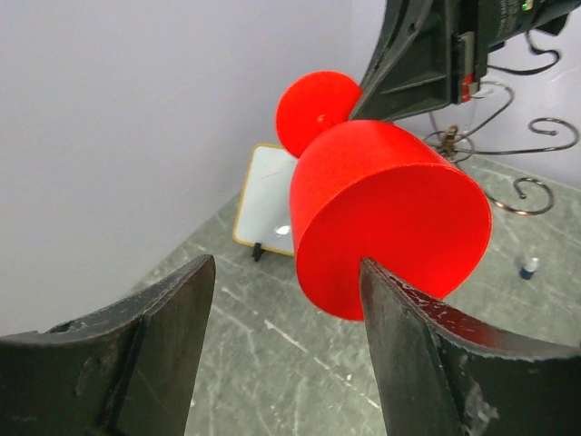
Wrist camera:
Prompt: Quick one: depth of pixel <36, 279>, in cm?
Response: 57.0 cm

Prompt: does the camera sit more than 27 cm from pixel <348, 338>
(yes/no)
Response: yes

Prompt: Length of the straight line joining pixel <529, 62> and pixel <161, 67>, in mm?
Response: 680 mm

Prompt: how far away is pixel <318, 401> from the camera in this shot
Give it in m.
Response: 0.548 m

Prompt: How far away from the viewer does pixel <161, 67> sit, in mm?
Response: 572 mm

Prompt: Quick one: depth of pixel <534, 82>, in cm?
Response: 69.2 cm

